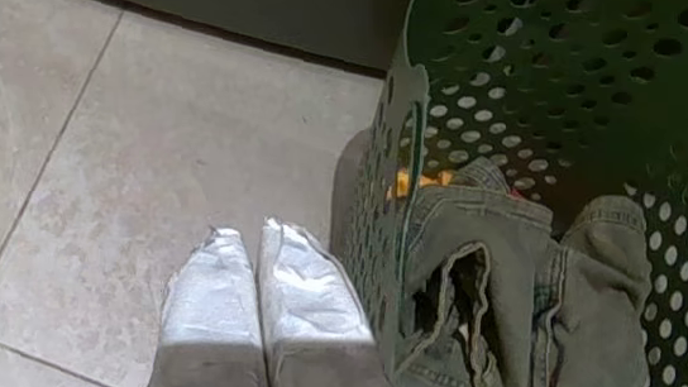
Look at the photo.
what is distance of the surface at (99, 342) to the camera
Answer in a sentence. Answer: It's about 0.727 m away.
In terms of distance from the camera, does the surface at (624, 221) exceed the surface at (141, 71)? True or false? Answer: False.
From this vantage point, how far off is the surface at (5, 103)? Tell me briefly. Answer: About 0.815 m from the camera.
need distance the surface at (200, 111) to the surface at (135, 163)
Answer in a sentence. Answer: The distance is about 0.091 m.
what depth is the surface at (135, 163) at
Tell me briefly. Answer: 0.817 m from the camera.
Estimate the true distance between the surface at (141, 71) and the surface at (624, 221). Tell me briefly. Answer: Roughly 0.488 m in a straight line.
